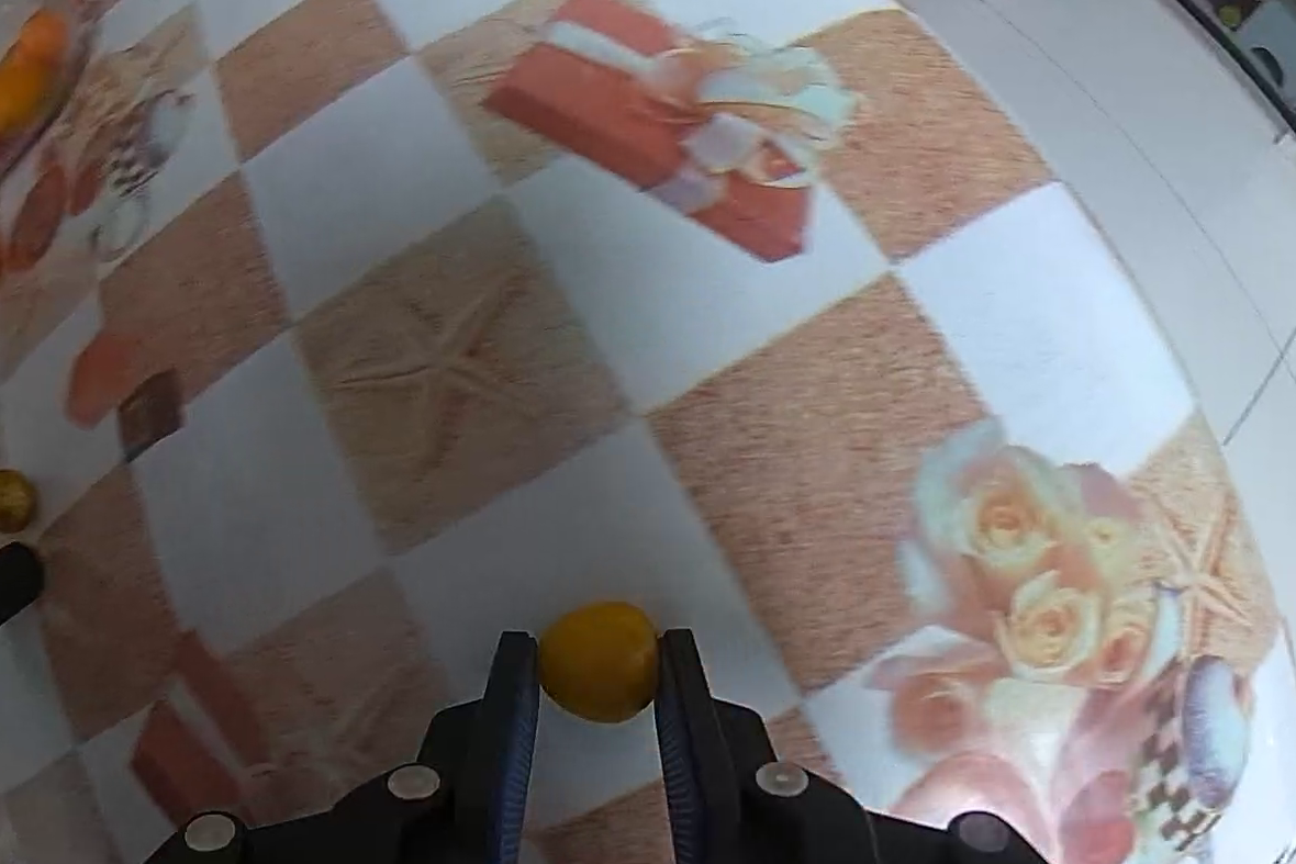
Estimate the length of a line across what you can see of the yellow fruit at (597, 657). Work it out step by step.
Physical size ~ 2.1 cm
Edges: (597, 603), (597, 722)
Size in pixels = 722 - 603 = 119 px
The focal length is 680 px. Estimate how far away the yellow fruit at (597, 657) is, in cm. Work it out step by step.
Distance from the camera = focal length * physical size / size in pixels = 680 * 2.1 / 119 = 12.0 cm
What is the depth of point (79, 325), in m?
0.171
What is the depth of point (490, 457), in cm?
14.2
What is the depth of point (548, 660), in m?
0.113
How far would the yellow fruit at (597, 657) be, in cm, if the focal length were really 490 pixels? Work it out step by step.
Distance from the camera = focal length * physical size / size in pixels = 490 * 2.1 / 119 = 8.6 cm
